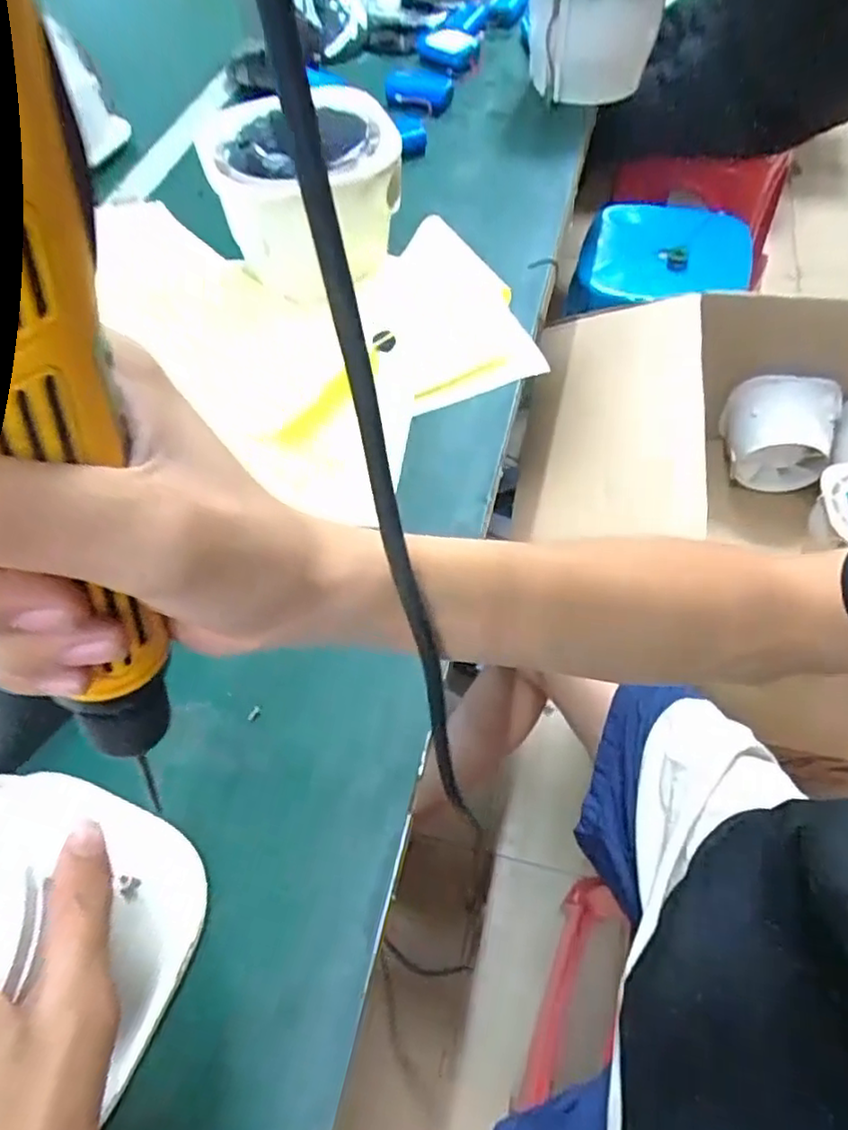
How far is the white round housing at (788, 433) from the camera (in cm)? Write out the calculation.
Edges: (719, 432), (835, 432)
Physical span ~ 16.2 cm
Span in pixels = 835 - 719 = 116 px
Focal length ~ 660 px
Depth = focal length * physical span / span in pixels = 660 * 16.2 / 116 = 92.2 cm
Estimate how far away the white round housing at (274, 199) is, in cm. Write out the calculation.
Edges: (311, 88), (311, 303)
Physical span ~ 16.0 cm
Span in pixels = 303 - 88 = 215 px
Depth = focal length * physical span / span in pixels = 660 * 16.0 / 215 = 49.1 cm
